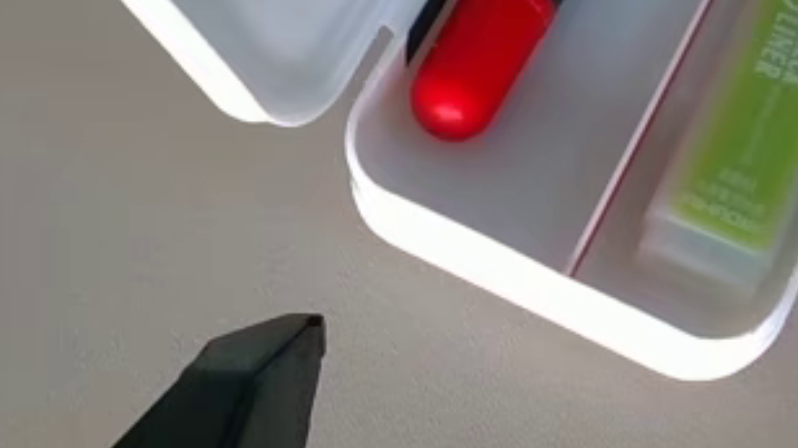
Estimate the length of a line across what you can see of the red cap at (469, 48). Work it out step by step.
Real size ≈ 1.6 cm
Endpoints: (442, 32), (518, 77)
Size in the image = √((518 - 442)² + (77 - 32)²) = 88 px
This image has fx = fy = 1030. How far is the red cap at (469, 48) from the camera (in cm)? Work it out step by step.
Depth = focal length · real size / size in the image = 1030 · 1.6 / 88 = 18.7 cm
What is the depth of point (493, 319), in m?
0.189
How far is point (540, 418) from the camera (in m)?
0.184
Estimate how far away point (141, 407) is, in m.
0.181
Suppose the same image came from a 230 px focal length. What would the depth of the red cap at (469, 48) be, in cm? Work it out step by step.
Depth = focal length · real size / size in the image = 230 · 1.6 / 88 = 4.2 cm
